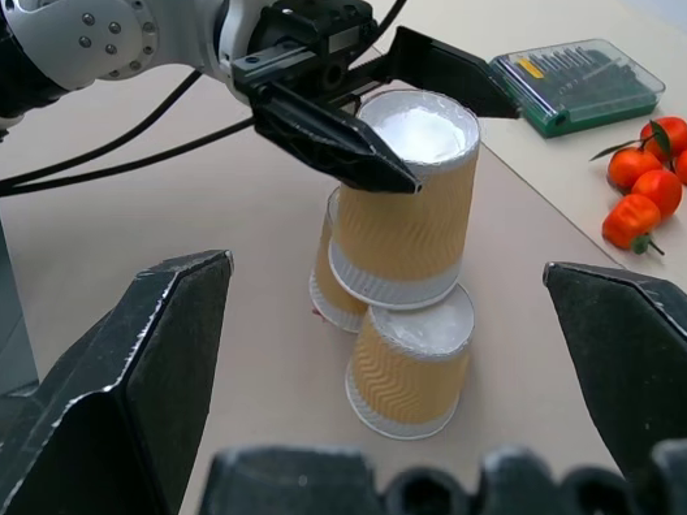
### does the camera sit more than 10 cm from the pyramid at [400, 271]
yes

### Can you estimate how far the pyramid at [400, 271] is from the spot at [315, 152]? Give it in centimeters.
8.0 cm

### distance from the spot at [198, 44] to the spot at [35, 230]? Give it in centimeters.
22.9 cm

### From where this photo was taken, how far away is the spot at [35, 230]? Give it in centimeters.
39.0 cm

